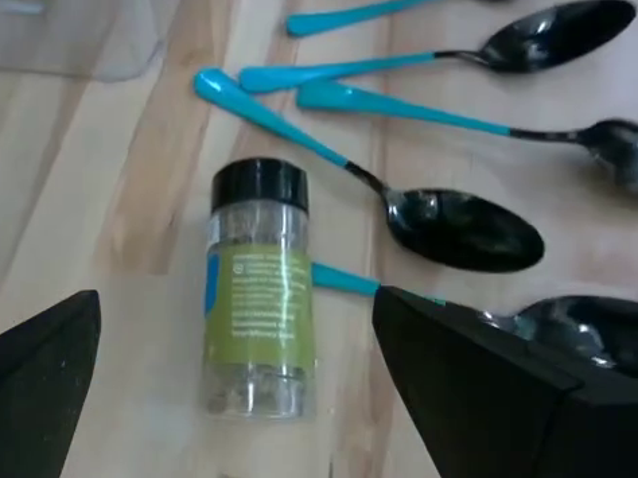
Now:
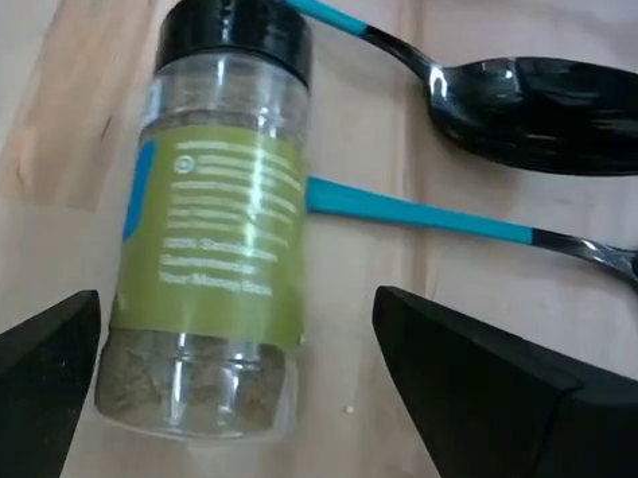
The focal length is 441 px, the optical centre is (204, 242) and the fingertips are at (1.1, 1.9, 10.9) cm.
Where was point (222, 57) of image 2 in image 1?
[256, 203]
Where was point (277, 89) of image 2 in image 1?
[289, 218]
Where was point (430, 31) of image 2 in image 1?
[390, 164]
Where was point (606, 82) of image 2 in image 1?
[490, 212]
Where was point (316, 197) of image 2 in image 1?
[318, 275]
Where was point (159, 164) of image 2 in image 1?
[223, 269]
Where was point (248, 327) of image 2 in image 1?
[285, 357]
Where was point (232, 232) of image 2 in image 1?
[270, 305]
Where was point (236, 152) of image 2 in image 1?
[268, 259]
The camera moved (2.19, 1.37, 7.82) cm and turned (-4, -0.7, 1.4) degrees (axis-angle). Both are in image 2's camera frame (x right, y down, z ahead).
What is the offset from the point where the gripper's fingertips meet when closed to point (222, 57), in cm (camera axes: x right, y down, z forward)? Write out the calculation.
In image 1: (256, 203)
Lens distortion: small
Corrected for the turn = (256, 203) rotated by (4, 0.7, -1.4) degrees = (261, 170)
Shift in y = 170 - 57 = 113 px
Pixels from centre = 170 - 242 = -72 px
Depth = (focal length * move down - pixels from centre * move ahead) / shift = (441 * 1.37 - (-72) * 7.82) / 113 = (604.17 - (-563.04)) / 113 = 1167.21 / 113 = 10.3 cm
Right of the camera = (x - centre x) * depth / focal length = (222 - 204) * 10.3 / 441 = 0.4 cm
Down from the camera = (y - centre y) * depth / focal length = (57 - 242) * 10.3 / 441 = -4.3 cm
Offset = (right, down, depth) - fingertips = (0.4, -4.3, 10.3) - (1.1, 1.9, 10.9) = (-0.7, -6.2, -0.6) cm
If I closed now, would that point be between the fingertips? no
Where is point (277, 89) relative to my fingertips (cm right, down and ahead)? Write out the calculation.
In image 1: (289, 218)
Lens distortion: small
Corrected for the turn = (289, 218) rotated by (4, 0.7, -1.4) degrees = (294, 185)
Shift in y = 185 - 89 = 96 px
Pixels from centre = 185 - 242 = -57 px
Depth = (focal length * move down - pixels from centre * move ahead) / shift = (441 * 1.37 - (-57) * 7.82) / 96 = (604.17 - (-445.74)) / 96 = 1049.91 / 96 = 10.9 cm
Right of the camera = (x - centre x) * depth / focal length = (277 - 204) * 10.9 / 441 = 1.8 cm
Down from the camera = (y - centre y) * depth / focal length = (89 - 242) * 10.9 / 441 = -3.8 cm
Offset = (right, down, depth) - fingertips = (1.8, -3.8, 10.9) - (1.1, 1.9, 10.9) = (0.7, -5.7, 0.0) cm
If I closed now, would that point be between the fingertips? no
